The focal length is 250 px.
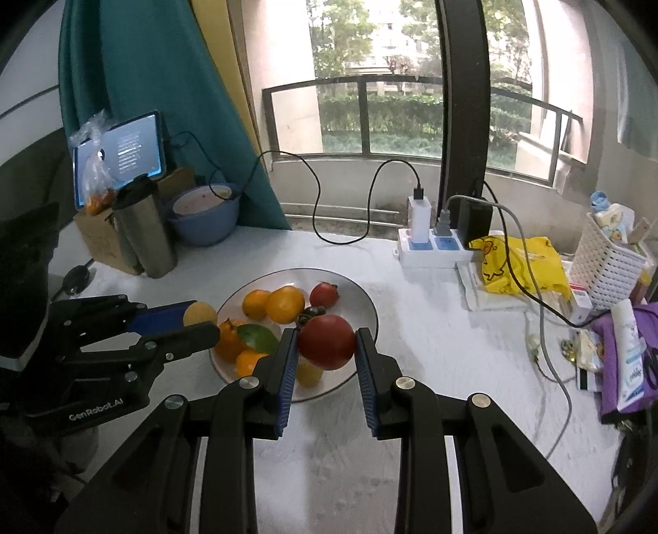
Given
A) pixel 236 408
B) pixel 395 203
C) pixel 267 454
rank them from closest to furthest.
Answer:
pixel 236 408, pixel 267 454, pixel 395 203

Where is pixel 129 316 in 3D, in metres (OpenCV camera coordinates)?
(-0.138, 0.034, 0.138)

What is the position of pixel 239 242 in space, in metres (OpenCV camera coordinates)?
(-0.156, -0.047, 0.445)

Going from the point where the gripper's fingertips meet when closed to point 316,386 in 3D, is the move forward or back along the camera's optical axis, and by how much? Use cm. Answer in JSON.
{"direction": "forward", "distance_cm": 8.0}

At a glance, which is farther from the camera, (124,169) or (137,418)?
(124,169)

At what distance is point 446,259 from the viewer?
328 millimetres

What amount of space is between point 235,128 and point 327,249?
0.810 feet

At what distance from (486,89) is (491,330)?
1.121ft

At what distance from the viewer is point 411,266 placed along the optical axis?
0.344 meters

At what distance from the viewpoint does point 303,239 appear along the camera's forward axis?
43.5 cm

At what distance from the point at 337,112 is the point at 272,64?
70.4cm

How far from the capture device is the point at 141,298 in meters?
0.338

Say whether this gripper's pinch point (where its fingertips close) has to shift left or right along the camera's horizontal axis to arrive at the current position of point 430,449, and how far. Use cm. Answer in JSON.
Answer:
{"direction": "right", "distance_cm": 2.6}

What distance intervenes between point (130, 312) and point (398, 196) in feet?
5.892

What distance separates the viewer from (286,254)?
405 millimetres

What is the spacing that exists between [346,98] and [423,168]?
2.494 feet

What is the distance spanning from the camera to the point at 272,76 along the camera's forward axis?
157.4 cm

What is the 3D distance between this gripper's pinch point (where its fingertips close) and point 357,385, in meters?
0.118

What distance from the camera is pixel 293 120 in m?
1.821

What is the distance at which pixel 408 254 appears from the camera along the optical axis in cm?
33.6

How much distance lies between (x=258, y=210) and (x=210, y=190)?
131mm

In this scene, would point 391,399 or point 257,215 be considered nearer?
point 391,399

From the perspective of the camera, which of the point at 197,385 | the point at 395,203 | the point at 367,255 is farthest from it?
the point at 395,203

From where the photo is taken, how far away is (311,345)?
112 mm

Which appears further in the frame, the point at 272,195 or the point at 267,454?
the point at 272,195

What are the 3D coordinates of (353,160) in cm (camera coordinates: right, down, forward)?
(20.9, -78.6, 172.5)

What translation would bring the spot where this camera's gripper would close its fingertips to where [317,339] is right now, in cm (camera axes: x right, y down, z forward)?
(-0.5, -0.4, -1.7)
